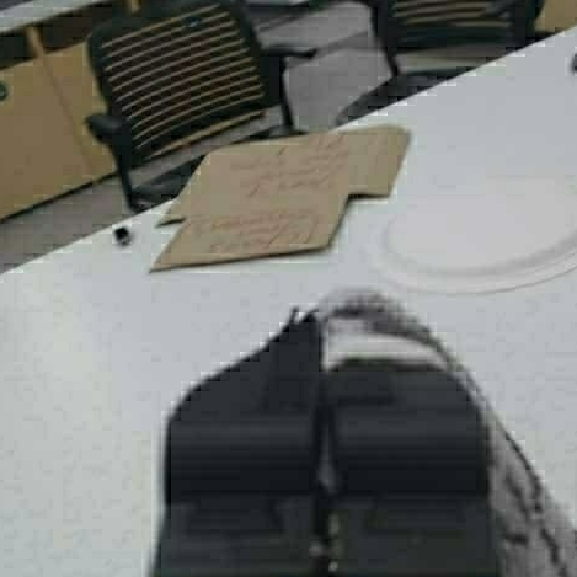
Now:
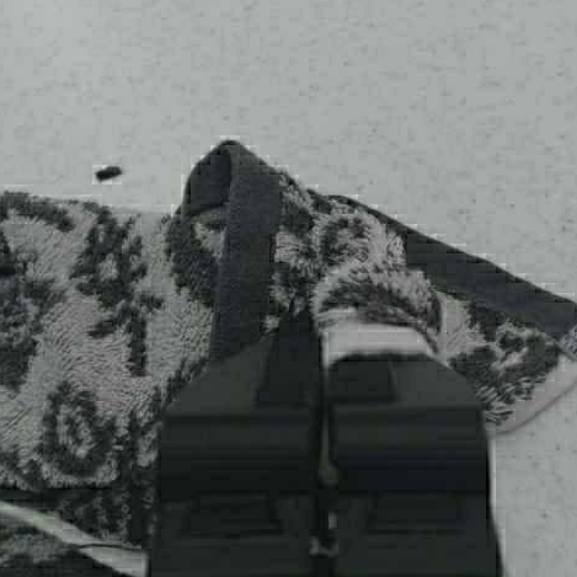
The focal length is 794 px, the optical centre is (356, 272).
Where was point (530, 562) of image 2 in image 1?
out of view
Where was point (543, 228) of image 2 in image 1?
out of view
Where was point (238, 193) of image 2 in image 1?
out of view
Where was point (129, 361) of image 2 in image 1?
out of view
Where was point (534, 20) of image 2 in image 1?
out of view
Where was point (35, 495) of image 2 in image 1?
out of view
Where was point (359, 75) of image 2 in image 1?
out of view
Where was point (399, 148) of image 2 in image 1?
out of view
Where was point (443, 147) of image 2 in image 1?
out of view
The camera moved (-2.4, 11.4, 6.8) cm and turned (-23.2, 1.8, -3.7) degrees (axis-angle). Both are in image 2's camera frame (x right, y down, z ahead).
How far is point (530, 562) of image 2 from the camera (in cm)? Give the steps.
In image 1: out of view, so can't triangulate
Depth ~ 17.7 cm
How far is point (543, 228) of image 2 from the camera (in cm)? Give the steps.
In image 1: out of view, so can't triangulate
Depth ~ 23.6 cm
